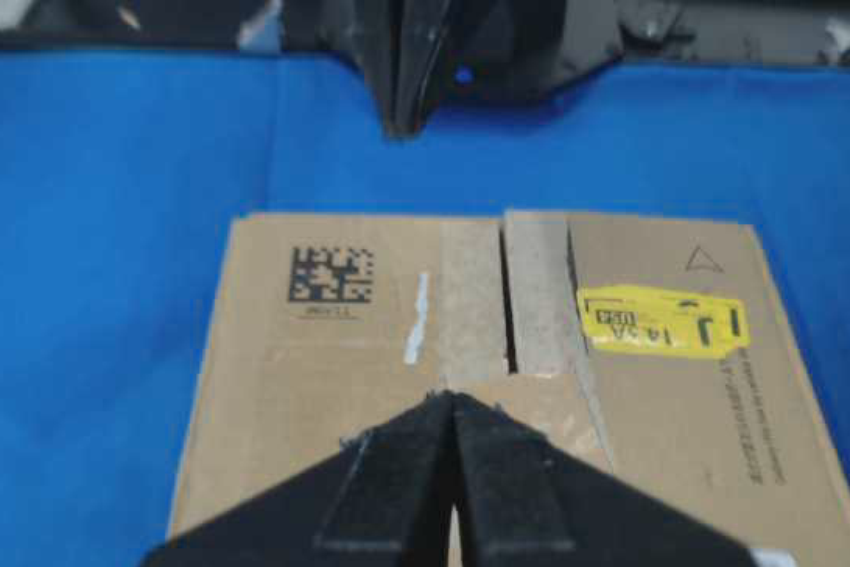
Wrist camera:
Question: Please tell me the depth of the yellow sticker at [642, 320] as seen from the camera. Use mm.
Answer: approx. 364mm

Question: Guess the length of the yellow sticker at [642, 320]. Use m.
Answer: approx. 0.062m

